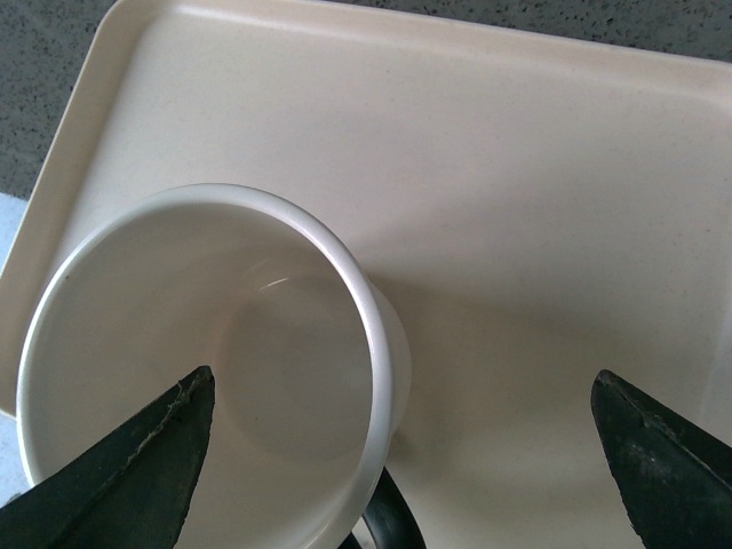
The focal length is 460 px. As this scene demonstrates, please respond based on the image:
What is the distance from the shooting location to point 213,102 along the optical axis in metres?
0.220

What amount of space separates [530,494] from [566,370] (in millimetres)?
47

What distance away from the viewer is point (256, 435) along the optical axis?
7.26 inches

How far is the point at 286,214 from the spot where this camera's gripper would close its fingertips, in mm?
46

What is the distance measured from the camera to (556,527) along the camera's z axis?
0.531 feet

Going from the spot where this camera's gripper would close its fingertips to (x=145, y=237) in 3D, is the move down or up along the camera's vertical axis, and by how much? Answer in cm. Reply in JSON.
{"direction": "up", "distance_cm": 3.4}

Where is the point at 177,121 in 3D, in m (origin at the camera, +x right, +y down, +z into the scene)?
(-0.092, -0.078, 0.222)

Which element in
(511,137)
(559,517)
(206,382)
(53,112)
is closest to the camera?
(206,382)

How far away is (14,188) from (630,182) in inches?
11.62

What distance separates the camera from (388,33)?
20.5cm

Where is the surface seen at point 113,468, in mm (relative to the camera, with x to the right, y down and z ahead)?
(-38, 28, 68)

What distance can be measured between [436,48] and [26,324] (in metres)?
0.232

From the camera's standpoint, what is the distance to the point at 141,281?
0.432 feet

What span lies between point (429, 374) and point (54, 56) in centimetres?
26.1

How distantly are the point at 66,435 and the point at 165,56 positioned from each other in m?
0.194

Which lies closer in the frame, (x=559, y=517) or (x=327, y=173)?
(x=559, y=517)

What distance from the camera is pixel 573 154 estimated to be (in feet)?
0.601

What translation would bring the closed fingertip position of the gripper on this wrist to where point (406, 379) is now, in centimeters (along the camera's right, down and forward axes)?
(0.8, 1.7, 7.9)

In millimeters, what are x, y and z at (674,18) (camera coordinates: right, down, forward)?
(126, -107, 185)

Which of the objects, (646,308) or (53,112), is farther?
(53,112)

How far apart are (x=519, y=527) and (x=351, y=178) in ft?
0.499

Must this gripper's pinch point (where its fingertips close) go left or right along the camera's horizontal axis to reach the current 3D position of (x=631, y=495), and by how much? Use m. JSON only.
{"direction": "right", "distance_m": 0.044}

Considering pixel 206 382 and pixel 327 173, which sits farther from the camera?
pixel 327 173

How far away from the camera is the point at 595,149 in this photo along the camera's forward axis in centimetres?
18.2

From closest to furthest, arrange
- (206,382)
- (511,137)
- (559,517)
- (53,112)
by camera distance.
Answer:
1. (206,382)
2. (559,517)
3. (511,137)
4. (53,112)

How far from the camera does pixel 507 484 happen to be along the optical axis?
167mm

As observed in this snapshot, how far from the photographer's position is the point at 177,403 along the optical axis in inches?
3.31
